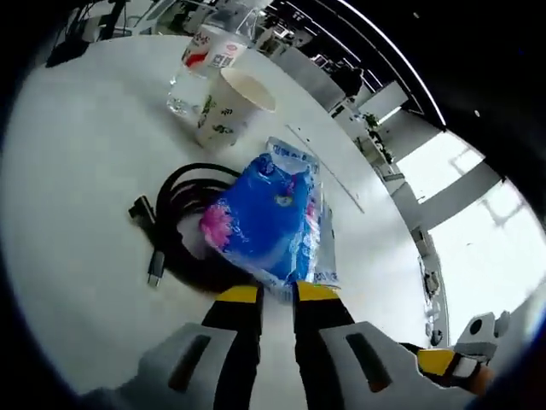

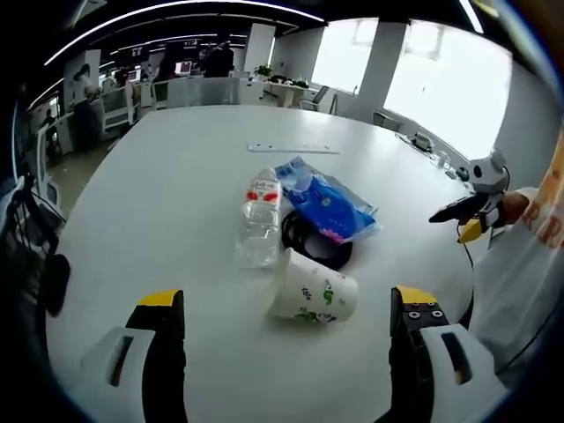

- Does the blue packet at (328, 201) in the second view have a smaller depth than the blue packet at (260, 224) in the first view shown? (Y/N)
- N
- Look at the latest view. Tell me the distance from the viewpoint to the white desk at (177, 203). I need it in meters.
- Approx. 0.273 metres
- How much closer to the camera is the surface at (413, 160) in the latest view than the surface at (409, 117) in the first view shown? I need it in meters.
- 3.364 metres
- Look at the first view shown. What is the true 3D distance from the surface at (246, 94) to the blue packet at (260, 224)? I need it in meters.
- Approx. 0.142 metres
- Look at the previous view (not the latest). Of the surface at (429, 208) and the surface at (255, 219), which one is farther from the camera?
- The surface at (429, 208)
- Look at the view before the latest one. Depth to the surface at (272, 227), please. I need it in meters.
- Approx. 0.127 metres
